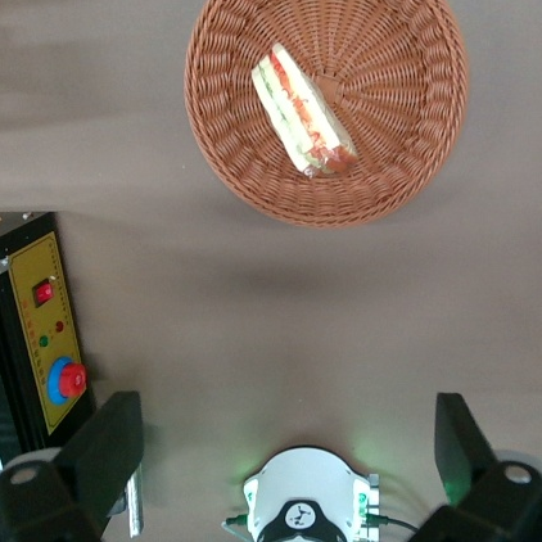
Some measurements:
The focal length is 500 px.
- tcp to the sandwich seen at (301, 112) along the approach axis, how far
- 34.4 cm
